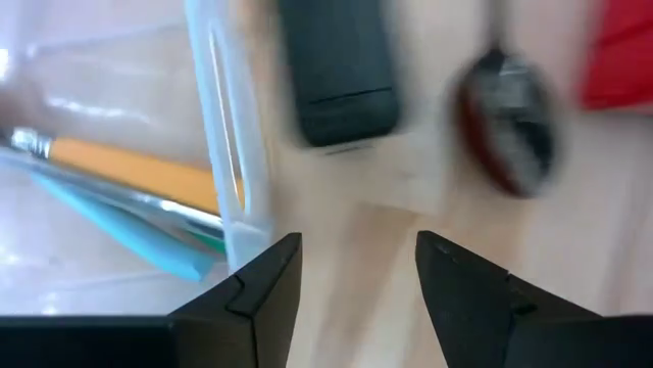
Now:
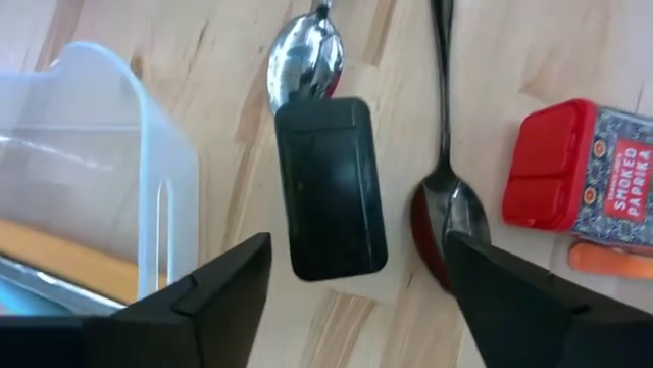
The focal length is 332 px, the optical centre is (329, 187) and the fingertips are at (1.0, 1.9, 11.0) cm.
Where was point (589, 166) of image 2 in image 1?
out of view
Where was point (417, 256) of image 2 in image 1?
[465, 155]
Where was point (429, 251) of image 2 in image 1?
[479, 143]
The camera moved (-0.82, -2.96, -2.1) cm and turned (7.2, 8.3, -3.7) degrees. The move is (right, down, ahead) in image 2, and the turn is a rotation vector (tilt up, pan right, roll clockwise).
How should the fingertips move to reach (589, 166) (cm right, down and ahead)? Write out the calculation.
Same point in image 1: out of view, so can't triangulate
Estimated depth ≈ 15.2 cm
Right of the camera ≈ 12.1 cm
Down from the camera ≈ -1.0 cm
From the fingertips = (right, down, depth) - fingertips = (12.1, -1.0, 15.2) - (1.0, 1.9, 11.0) = (11.1, -2.9, 4.2) cm
Is that point where the fingertips would close? no
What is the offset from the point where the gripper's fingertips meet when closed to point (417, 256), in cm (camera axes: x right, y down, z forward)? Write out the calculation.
Same point in image 1: (465, 155)
Lens distortion: small
With the camera's turn undone = (465, 155) rotated by (-7.2, -8.3, 3.7) degrees = (412, 204)
Shift in y = 204 - 256 = -52 px
Pixels from centre = 204 - 187 = 17 px
Depth = (focal length · move down - pixels from centre · move ahead) / shift = (332 · (-2.96) - 17 · (-2.1)) / (-52) = (-982.72 - (-35.7)) / (-52) = -947.02 / (-52) = 18.2 cm
Right of the camera = (x - centre x) · depth / focal length = (417 - 329) · 18.2 / 332 = 4.8 cm
Down from the camera = (y - centre y) · depth / focal length = (256 - 187) · 18.2 / 332 = 3.8 cm
From the fingertips = (right, down, depth) - fingertips = (4.8, 3.8, 18.2) - (1.0, 1.9, 11.0) = (3.8, 1.9, 7.2) cm
Is that point where the fingertips would close? no
